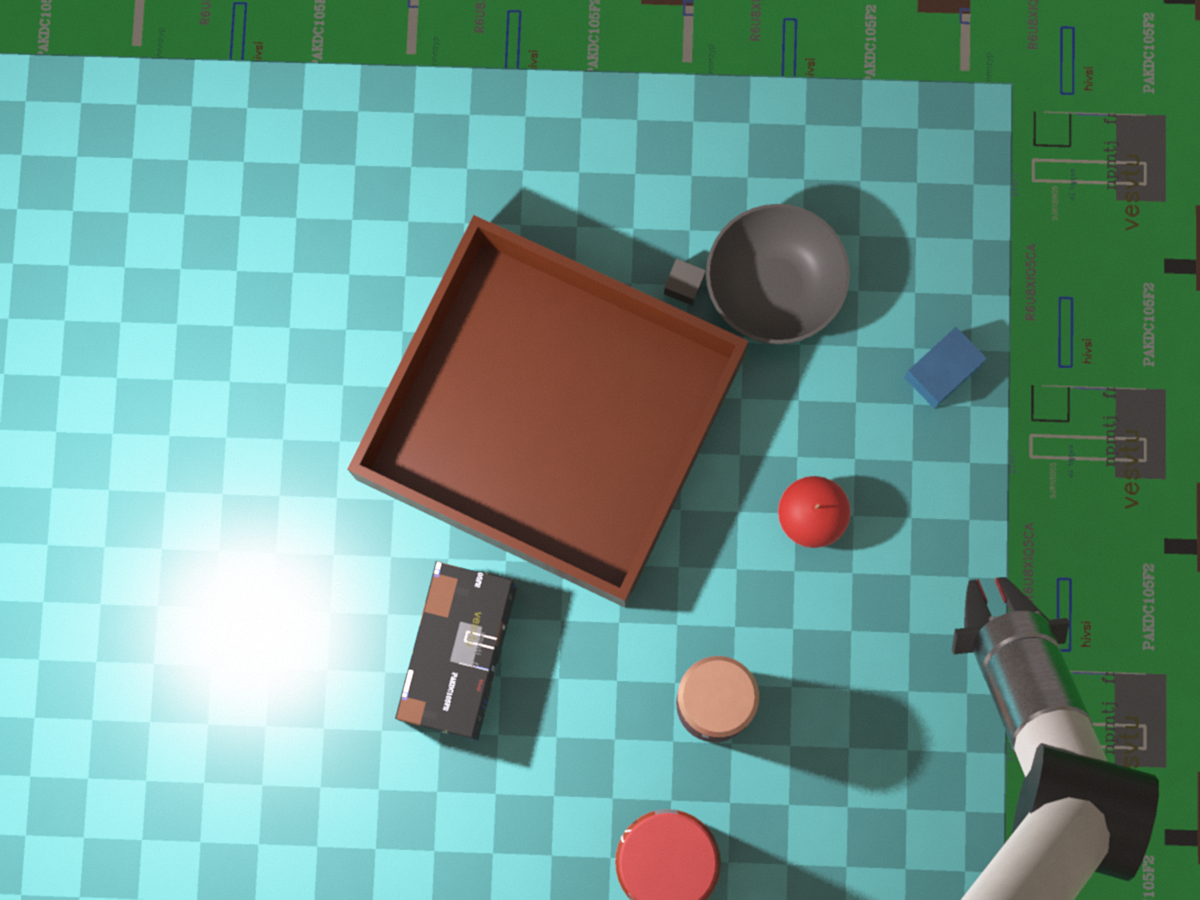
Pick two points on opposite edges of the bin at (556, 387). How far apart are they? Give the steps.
True size ≈ 25.1 cm
Edges: (485, 540), (609, 277)
Apparent size = √((609 − 485)² + (540 − 277)²) = 291 px
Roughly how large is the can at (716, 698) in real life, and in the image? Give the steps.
True size ≈ 7.0 cm
Edges: (686, 729), (747, 668)
Apparent size = √((747 − 686)² + (729 − 668)²) = 86 px
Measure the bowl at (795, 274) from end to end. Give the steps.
True size ≈ 12.5 cm
Edges: (706, 274), (849, 274)
Apparent size = 849 − 706 = 143 px
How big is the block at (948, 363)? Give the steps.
True size ≈ 6.3 cm
Edges: (918, 392), (971, 343)
Apparent size = √((971 − 918)² + (392 − 343)²) = 72 px
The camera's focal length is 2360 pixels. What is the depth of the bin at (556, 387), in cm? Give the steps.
Distance from the camera = focal length × true size ÷ apparent size = 2360 × 25.1 ÷ 291 = 203.6 cm
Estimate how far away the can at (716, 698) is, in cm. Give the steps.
Distance from the camera = focal length × true size ÷ apparent size = 2360 × 7.0 ÷ 86 = 192.1 cm
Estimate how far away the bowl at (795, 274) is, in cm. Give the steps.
Distance from the camera = focal length × true size ÷ apparent size = 2360 × 12.5 ÷ 143 = 206.3 cm
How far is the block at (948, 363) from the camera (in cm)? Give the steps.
Distance from the camera = focal length × true size ÷ apparent size = 2360 × 6.3 ÷ 72 = 206.5 cm
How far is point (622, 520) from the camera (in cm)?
205.8
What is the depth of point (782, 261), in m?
2.092
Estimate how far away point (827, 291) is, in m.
2.075
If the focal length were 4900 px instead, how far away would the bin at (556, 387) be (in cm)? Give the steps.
Distance from the camera = focal length × true size ÷ apparent size = 4900 × 25.1 ÷ 291 = 422.6 cm
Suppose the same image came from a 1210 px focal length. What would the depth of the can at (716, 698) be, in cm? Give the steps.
Distance from the camera = focal length × true size ÷ apparent size = 1210 × 7.0 ÷ 86 = 98.5 cm
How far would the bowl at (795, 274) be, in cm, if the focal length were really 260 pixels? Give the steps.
Distance from the camera = focal length × true size ÷ apparent size = 260 × 12.5 ÷ 143 = 22.7 cm
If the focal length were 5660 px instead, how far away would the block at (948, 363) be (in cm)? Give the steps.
Distance from the camera = focal length × true size ÷ apparent size = 5660 × 6.3 ÷ 72 = 495.2 cm
